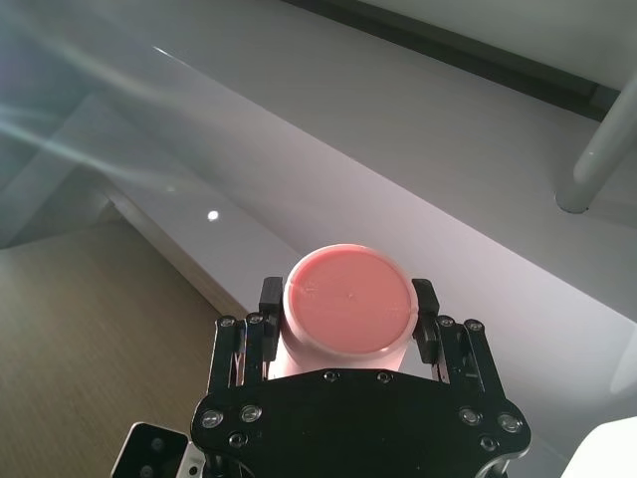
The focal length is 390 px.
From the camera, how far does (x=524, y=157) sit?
2.271 feet

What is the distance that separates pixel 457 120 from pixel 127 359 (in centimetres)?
101.1

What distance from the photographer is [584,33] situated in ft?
2.149

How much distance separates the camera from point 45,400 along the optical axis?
0.951 metres

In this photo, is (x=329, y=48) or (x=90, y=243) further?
(x=90, y=243)

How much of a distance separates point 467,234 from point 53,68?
6.328 ft

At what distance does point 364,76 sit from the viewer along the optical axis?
2.843ft

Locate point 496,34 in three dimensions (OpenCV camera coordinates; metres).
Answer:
(0.344, -0.410, 0.763)

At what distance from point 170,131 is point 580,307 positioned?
1291 millimetres

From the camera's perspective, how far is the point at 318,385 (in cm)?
11.8

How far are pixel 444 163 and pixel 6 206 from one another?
5.716ft

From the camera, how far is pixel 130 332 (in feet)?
3.684

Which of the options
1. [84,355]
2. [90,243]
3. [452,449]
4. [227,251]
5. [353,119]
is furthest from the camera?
[90,243]

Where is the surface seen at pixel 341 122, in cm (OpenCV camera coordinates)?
(4.2, -23.9, 77.7)

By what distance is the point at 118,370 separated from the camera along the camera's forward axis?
103.2cm

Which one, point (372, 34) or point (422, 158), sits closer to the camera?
point (422, 158)

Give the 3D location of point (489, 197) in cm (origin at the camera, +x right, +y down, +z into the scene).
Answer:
(27.6, -7.5, 64.1)

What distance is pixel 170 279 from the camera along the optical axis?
4.157 feet

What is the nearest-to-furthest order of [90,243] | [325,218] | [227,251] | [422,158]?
[422,158] → [325,218] → [227,251] → [90,243]

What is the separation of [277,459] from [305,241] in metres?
1.023

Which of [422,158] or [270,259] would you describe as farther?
[270,259]

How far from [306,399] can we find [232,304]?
1085mm

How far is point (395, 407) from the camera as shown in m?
0.112
